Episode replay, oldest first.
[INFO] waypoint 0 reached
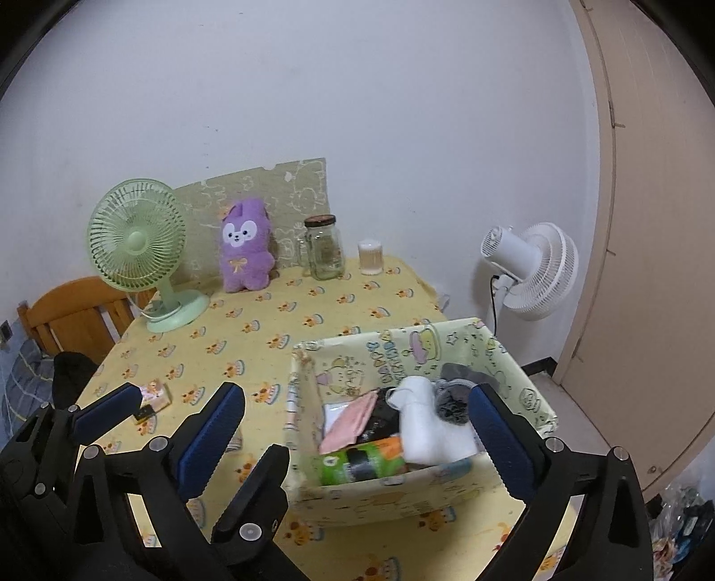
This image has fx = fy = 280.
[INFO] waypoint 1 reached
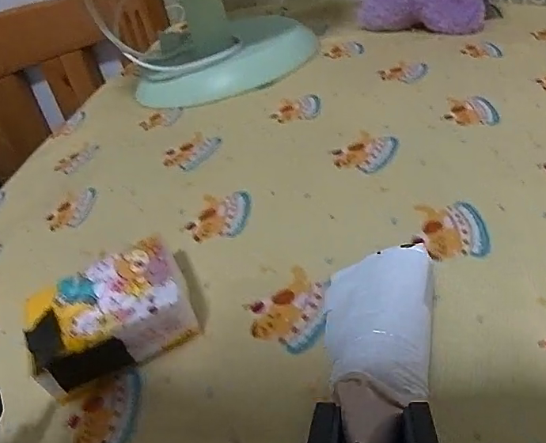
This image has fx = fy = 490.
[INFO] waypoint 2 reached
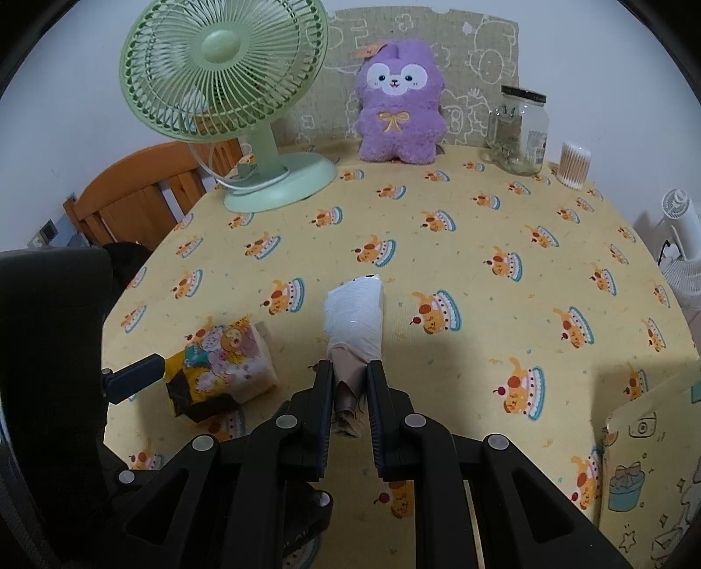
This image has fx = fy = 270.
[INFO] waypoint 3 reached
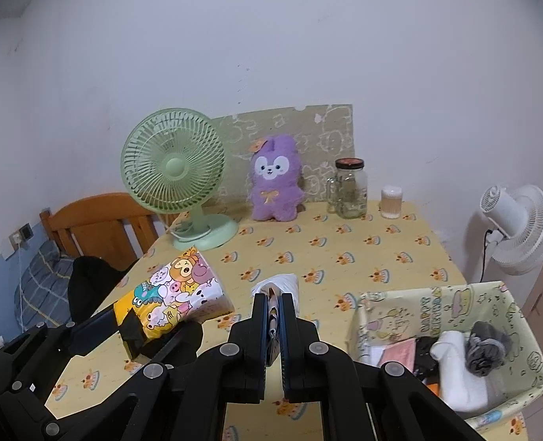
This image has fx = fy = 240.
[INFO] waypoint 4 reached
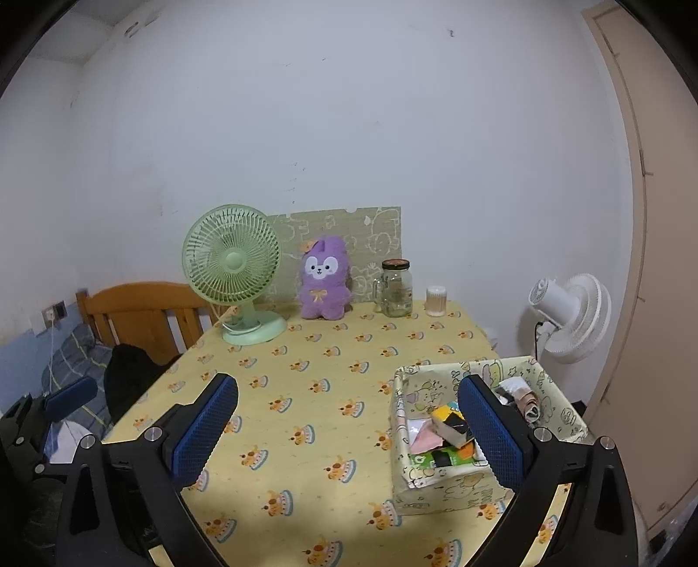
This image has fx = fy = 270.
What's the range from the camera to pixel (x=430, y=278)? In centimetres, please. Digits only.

78.4

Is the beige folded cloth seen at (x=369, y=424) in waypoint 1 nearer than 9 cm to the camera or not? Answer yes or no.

no

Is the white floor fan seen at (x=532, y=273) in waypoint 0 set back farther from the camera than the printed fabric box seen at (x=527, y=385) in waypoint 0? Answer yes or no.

yes

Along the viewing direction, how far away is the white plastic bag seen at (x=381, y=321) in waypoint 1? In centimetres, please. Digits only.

14.3

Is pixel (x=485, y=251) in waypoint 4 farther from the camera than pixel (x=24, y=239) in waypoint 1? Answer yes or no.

yes

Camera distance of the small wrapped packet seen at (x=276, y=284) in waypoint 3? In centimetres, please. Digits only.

13.9

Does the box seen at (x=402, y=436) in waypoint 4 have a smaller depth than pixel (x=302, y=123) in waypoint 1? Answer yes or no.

yes

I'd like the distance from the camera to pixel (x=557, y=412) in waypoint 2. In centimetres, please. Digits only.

12.1

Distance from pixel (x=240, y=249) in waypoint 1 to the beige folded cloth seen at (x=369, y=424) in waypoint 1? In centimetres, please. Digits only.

13.6

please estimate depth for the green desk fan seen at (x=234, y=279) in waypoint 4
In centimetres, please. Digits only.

52.1

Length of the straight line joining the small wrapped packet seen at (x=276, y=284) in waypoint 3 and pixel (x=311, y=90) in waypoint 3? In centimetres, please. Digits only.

59.6

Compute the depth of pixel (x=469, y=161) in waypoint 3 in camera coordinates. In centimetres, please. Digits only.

56.3

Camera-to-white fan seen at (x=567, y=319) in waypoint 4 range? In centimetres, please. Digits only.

59.3

